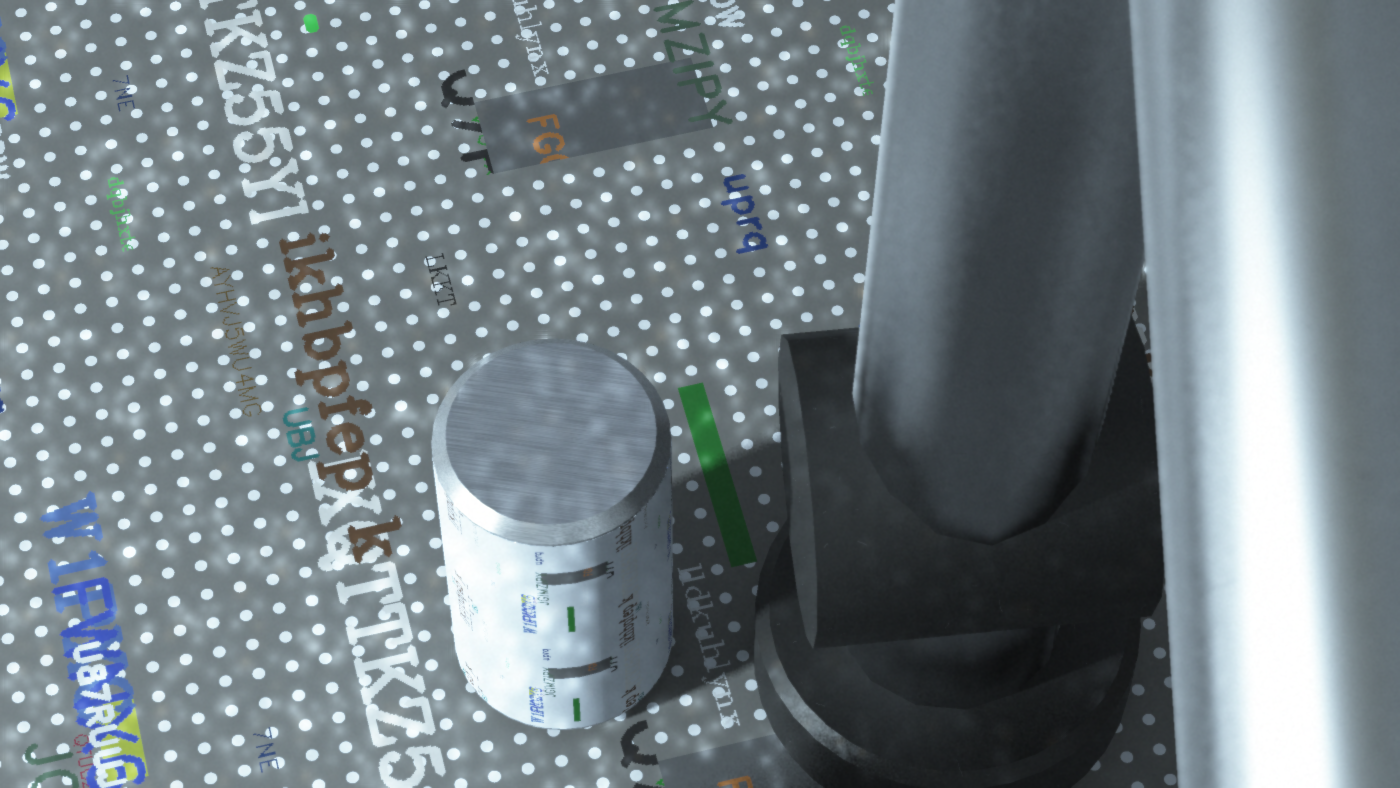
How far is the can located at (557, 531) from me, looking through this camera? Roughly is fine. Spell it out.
ninety-seven centimetres

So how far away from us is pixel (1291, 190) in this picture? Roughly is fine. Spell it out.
forty-three centimetres

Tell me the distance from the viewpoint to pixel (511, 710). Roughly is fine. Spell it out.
one hundred six centimetres

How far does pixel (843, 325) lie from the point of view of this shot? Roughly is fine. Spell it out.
one hundred fifteen centimetres

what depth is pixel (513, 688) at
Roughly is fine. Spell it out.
one hundred five centimetres

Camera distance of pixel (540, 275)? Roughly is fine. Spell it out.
one hundred sixteen centimetres

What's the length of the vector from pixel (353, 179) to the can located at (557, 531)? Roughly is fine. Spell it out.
twenty-four centimetres

